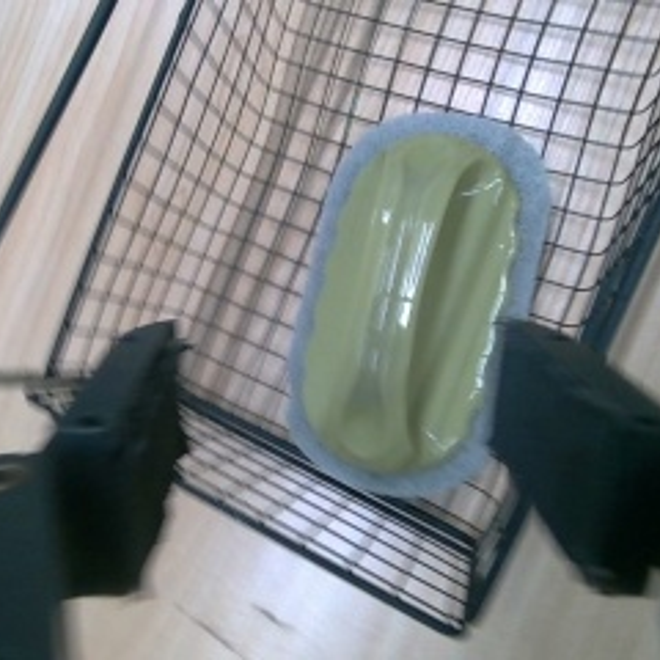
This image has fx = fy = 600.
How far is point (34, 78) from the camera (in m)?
0.310
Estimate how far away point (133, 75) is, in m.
0.286
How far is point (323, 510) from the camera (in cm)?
23.9
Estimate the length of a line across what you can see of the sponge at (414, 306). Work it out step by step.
Real size ≈ 13.2 cm
Opposite edges: (374, 491), (457, 115)
Apparent size = √((457 - 374)² + (491 - 115)²) = 385 px
